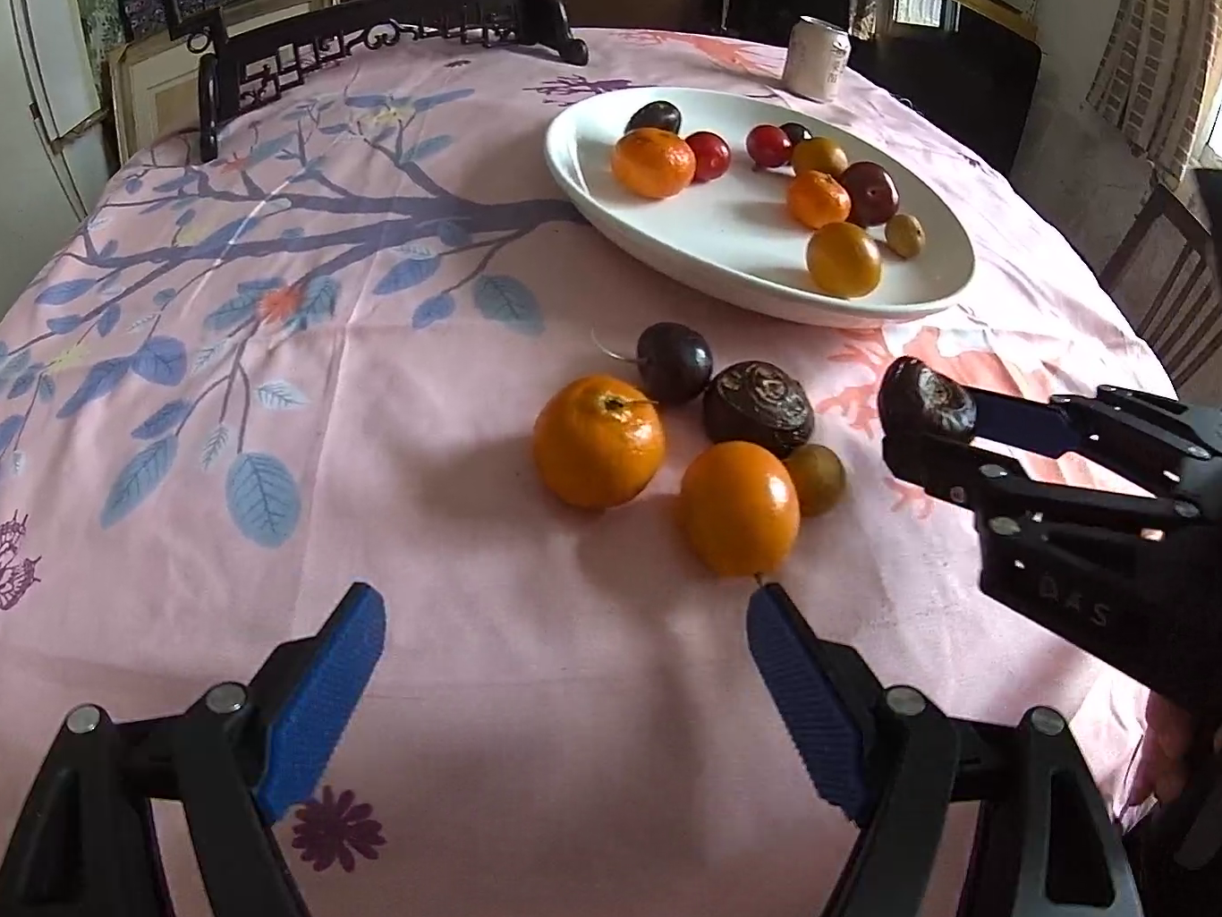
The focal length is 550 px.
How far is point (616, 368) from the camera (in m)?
0.211
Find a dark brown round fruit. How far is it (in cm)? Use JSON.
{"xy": [759, 403], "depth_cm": 17.8}
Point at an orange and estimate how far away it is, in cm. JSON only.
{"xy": [600, 432], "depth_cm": 15.6}
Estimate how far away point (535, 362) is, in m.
0.211
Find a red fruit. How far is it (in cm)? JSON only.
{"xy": [709, 149], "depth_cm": 27.6}
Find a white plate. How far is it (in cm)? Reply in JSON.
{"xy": [725, 238], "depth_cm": 26.0}
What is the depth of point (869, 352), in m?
0.225
